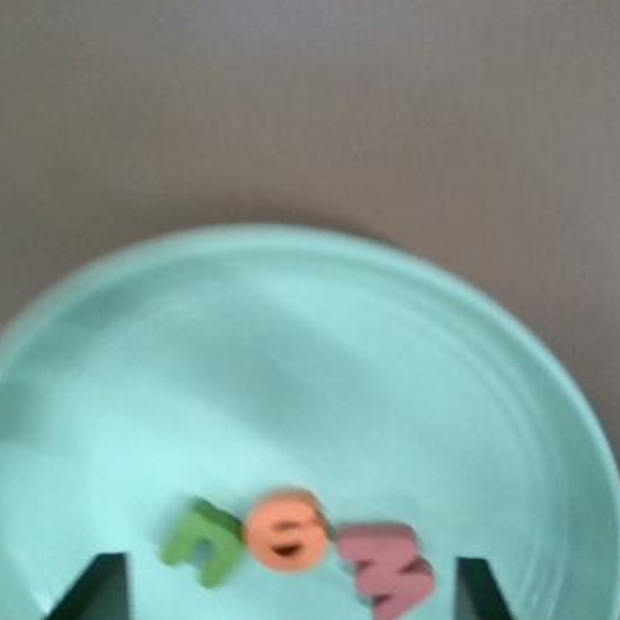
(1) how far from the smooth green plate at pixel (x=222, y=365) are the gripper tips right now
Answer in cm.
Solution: 6.5 cm
